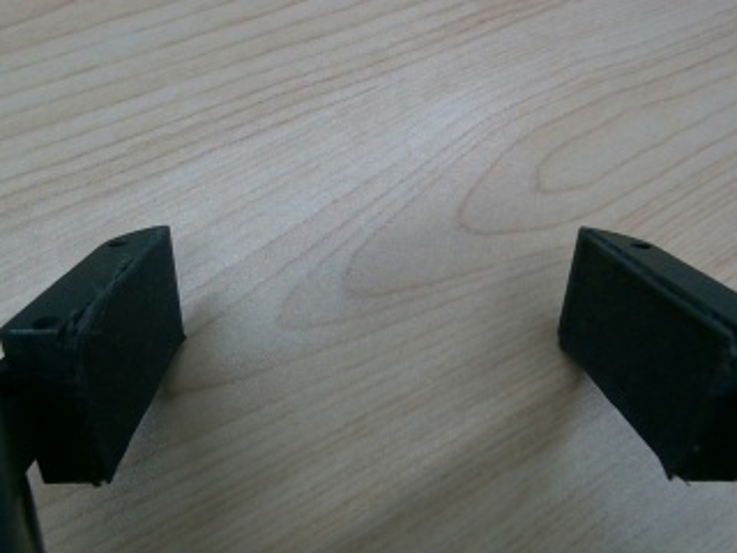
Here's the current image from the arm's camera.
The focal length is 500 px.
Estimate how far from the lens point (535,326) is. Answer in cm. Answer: About 10.5 cm from the camera.
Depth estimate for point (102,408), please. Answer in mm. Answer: The camera is 66 mm from point (102,408).
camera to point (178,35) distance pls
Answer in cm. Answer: Maybe 13.2 cm.
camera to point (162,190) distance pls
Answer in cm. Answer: I'd estimate 11.3 cm.
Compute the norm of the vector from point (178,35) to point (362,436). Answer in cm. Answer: Around 11.5 cm.
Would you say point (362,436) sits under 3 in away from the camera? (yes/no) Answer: No.
